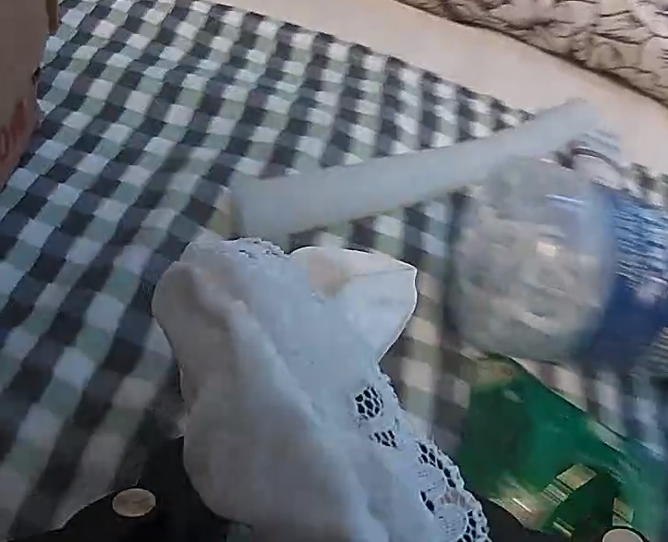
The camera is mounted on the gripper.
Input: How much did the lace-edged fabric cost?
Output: The photo can't tell us that.
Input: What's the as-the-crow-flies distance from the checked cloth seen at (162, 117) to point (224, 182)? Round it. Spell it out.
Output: five centimetres
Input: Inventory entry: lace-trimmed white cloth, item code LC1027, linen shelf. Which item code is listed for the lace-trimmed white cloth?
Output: The listed item code is LC1027.
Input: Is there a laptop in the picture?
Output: No, there isn't.
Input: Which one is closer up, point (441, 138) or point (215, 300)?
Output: point (215, 300)
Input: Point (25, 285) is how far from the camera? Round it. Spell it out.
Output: fifteen centimetres
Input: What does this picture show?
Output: A white lace-edged cloth is held by a dark gripper over a checked cloth, with a pale tapered tube-like object, a clear plastic container with a blue label and a shiny green item nearby.
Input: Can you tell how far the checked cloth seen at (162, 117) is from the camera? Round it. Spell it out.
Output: twenty-two centimetres
